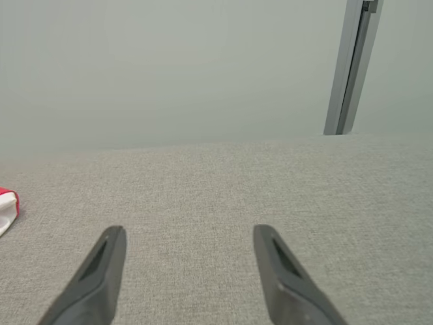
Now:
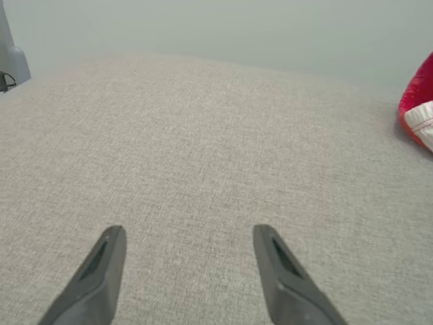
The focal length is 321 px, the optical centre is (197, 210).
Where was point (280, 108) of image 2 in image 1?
[140, 214]
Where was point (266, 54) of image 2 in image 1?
[155, 121]
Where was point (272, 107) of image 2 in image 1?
[131, 215]
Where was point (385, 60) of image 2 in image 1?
[269, 101]
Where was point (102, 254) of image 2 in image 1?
on the gripper
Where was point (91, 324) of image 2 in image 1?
on the gripper
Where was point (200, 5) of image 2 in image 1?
[75, 89]
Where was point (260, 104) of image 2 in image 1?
[118, 213]
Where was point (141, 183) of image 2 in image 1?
out of view
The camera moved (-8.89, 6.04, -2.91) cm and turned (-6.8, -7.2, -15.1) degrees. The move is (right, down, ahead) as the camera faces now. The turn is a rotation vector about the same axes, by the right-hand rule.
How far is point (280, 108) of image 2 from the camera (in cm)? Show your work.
Match in image 1: (140, 214)
Lens distortion: small
Without the rotation = (140, 214) rotated by (6.8, 7.2, 15.1) degrees = (186, 167)
Shift in x = 186 − 280 = -94 px
Pixels from centre = 186 − 197 = -11 px
Depth = (focal length × move right − pixels from centre × move ahead) ÷ shift = (321 × (-8.89) − (-11) × (-2.91)) ÷ (-94) = (-2853.69 − 32.01) ÷ (-94) = -2885.7 ÷ (-94) = 30.7 cm
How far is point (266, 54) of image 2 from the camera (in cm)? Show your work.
Match in image 1: (155, 121)
Lens distortion: small
Without the rotation = (155, 121) rotated by (6.8, 7.2, 15.1) degrees = (225, 76)
Shift in x = 225 − 266 = -41 px
Pixels from centre = 225 − 197 = 28 px
Depth = (focal length × move right − pixels from centre × move ahead) ÷ shift = (321 × (-8.89) − 28 × (-2.91)) ÷ (-41) = (-2853.69 − (-81.48)) ÷ (-41) = -2772.21 ÷ (-41) = 67.6 cm
